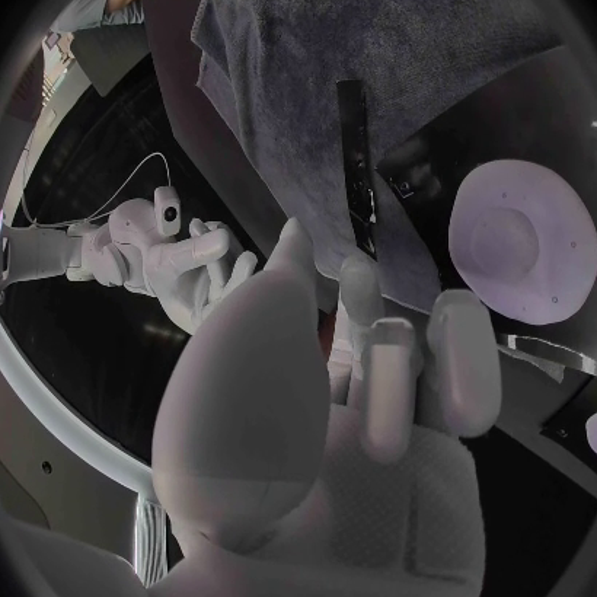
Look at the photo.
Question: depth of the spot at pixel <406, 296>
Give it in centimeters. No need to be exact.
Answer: ~18 centimeters

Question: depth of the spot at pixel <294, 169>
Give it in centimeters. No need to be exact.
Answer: ~18 centimeters

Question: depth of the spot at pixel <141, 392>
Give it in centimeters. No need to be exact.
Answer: ~109 centimeters

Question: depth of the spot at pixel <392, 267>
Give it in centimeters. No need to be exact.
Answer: ~17 centimeters

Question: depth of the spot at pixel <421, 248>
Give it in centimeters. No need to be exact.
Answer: ~12 centimeters

